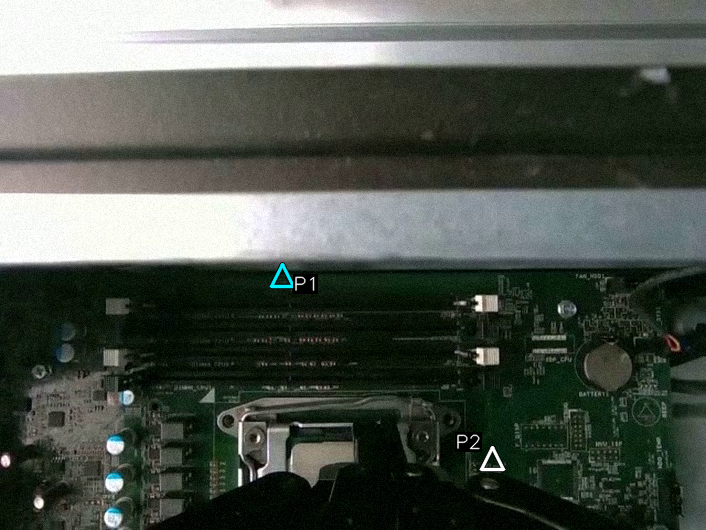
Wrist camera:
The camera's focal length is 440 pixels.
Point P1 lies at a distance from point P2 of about 118 millimeters.
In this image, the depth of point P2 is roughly 184 millimeters.
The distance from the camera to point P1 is 190 millimeters.
